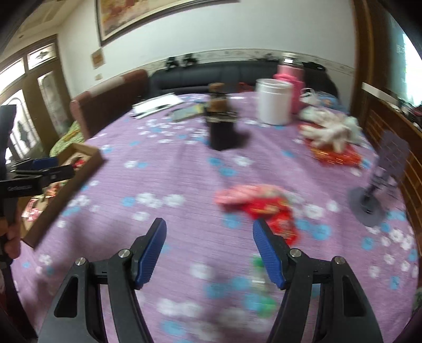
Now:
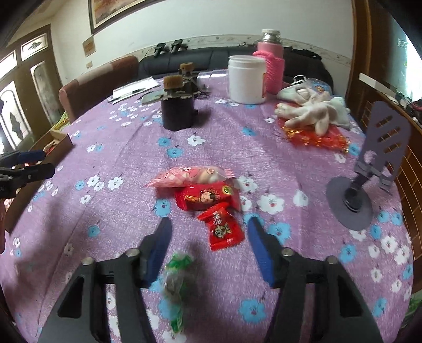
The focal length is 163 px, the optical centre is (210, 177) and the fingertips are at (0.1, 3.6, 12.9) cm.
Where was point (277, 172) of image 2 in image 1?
[313, 187]
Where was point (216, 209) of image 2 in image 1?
[280, 218]
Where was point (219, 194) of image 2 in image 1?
[278, 206]
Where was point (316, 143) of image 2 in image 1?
[336, 160]
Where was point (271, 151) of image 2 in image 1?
[306, 169]
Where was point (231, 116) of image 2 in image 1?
[267, 138]
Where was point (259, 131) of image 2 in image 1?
[293, 152]
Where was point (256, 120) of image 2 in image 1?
[288, 141]
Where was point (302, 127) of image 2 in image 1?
[325, 146]
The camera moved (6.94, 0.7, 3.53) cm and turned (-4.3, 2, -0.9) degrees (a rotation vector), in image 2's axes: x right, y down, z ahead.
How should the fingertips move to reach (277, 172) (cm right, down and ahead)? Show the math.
Match in image 1: (313, 187)
Lens distortion: too large to triangulate
Depth by eye ≈ 16.7 cm
Right of the camera ≈ 7.4 cm
Down from the camera ≈ -0.5 cm
From the fingertips = (right, down, depth) − fingertips = (7.4, -0.5, 16.7) − (0.1, 3.6, 12.9) = (7.3, -4.1, 3.8) cm
Between the fingers? no
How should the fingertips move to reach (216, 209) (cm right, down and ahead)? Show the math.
Match in image 1: (280, 218)
Lens distortion: too large to triangulate
Depth by eye ≈ 14.0 cm
Right of the camera = (x − centre x) × depth ÷ focal length = (216 − 210) × 14.0 ÷ 163 = 0.5 cm
Down from the camera = (y − centre y) × depth ÷ focal length = (209 − 177) × 14.0 ÷ 163 = 2.7 cm
From the fingertips = (right, down, depth) − fingertips = (0.5, 2.7, 14.0) − (0.1, 3.6, 12.9) = (0.4, -0.9, 1.1) cm
Between the fingers? maybe
